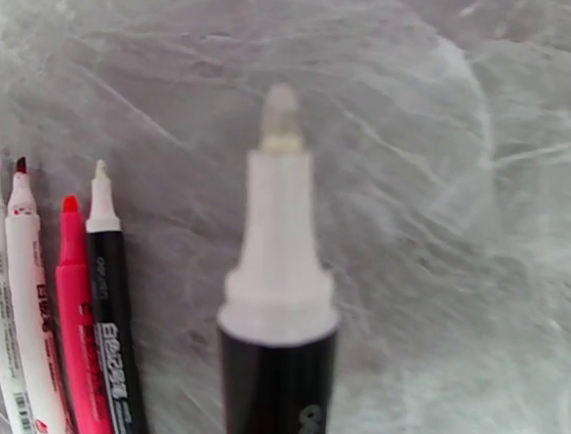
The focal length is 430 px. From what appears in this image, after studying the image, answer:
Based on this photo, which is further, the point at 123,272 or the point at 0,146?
the point at 0,146

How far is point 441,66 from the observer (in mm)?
146

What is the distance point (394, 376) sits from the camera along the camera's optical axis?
0.452ft

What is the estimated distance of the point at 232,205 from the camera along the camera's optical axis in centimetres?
14.8

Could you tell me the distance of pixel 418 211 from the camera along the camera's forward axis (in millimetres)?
142

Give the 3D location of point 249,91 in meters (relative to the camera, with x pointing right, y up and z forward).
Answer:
(-0.013, 0.045, 0.152)

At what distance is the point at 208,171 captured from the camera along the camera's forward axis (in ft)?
0.49

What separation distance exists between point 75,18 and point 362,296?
0.561 ft

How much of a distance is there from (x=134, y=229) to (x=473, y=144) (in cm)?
12.6

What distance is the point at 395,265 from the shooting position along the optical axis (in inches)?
5.57

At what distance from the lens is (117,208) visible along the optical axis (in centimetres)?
15.3

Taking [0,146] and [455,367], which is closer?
[455,367]

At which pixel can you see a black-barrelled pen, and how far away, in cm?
(278, 367), 5.0 cm

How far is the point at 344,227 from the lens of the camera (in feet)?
0.47

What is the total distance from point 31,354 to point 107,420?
3.9 cm

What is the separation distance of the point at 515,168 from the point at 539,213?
0.062 feet

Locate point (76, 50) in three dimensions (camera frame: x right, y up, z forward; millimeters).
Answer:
(-91, 75, 161)
